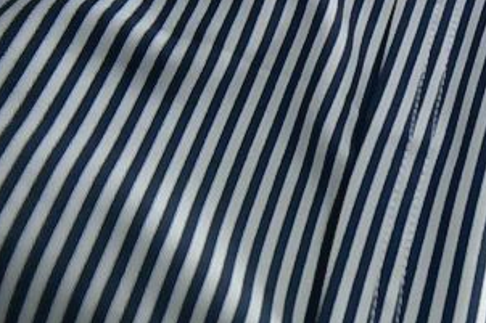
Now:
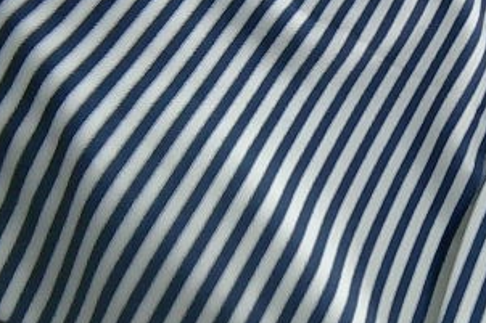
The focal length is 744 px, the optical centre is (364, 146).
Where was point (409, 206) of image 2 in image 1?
[294, 196]
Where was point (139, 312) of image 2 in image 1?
out of view
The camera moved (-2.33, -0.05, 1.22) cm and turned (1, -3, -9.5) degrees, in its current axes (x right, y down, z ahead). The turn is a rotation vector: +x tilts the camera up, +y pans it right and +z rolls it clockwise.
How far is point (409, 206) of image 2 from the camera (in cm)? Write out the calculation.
Match in image 1: (294, 196)
Lens distortion: small
With the camera's turn undone = (294, 196) rotated by (-1, 3, 9.5) degrees = (325, 200)
Parallax in x = 325 − 409 = -84 px
Pixels from centre = 325 − 364 = -39 px
Depth = (focal length × move right − pixels from centre × move ahead) ÷ parallax = (744 × (-2.33) − (-39) × 1.22) ÷ (-84) = (-1733.52 − (-47.58)) ÷ (-84) = -1685.94 ÷ (-84) = 20.1 cm
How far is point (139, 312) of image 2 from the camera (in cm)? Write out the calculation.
Match in image 1: out of view, so can't triangulate
Estimated depth ≈ 17.3 cm
